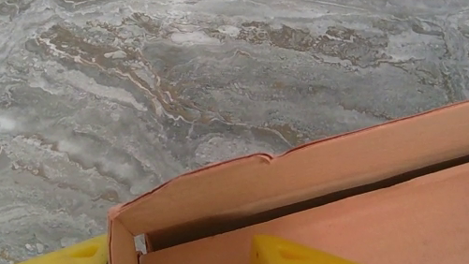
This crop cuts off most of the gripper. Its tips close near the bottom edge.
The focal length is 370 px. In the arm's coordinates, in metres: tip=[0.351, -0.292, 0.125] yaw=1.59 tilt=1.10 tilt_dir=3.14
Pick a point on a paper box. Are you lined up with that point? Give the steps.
Paper box: at (300, 172)
Going straight down, the gripper lands at: (187, 255)
Gap right in the picture ≈ 0.025 m
Gap up in the picture ≈ 0.014 m
Picture right, in the arm's axes = (cos(yaw), sin(yaw)) = (cos(1.59), sin(1.59)) = (-0.019, 1.000)
Picture up, in the arm's axes = (-sin(yaw), cos(yaw)) = (-1.000, -0.019)
Move = gap right · picture right + gap up · picture up = 0.025 · (-0.019, 1.000) + 0.014 · (-1.000, -0.019) = (-0.014, 0.025) m
New position = tip + move = (0.351, -0.292) + (-0.014, 0.025) = (0.337, -0.267) m
Distance to move = √((-0.014)² + 0.025²) = 0.029 m
Lined up (within 0.02 m)? 0.029 ≥ 0.02, so no
